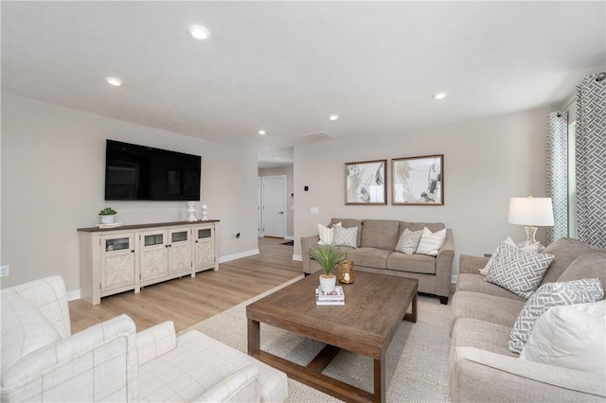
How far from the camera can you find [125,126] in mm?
3736

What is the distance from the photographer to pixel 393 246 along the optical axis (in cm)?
394

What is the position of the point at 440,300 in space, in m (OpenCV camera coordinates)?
(1.63, 1.17, 3.11)

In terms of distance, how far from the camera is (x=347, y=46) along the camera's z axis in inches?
76.5

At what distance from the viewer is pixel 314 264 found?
13.1 feet

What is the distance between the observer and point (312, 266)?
4008mm

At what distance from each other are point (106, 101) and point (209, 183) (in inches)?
85.4

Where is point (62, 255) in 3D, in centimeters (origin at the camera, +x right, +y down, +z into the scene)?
(-290, 66, 317)

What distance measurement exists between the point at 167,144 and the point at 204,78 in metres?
2.24

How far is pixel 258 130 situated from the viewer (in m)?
4.18

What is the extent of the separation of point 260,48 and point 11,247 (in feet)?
11.0

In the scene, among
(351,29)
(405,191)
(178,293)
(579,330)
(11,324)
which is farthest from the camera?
(405,191)

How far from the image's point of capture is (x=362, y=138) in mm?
4605

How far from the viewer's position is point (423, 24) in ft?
5.56

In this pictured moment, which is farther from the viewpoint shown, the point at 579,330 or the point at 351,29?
the point at 351,29

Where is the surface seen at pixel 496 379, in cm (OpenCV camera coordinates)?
(72, 66, 98)

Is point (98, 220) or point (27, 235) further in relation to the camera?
point (98, 220)

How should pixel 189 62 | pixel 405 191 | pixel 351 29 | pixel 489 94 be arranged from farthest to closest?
1. pixel 405 191
2. pixel 489 94
3. pixel 189 62
4. pixel 351 29

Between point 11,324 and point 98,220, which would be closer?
point 11,324

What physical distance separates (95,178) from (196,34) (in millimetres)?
2750

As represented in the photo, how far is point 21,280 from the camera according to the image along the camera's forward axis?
290 cm

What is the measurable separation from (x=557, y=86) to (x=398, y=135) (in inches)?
76.0

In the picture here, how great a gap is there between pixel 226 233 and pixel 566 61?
5144mm
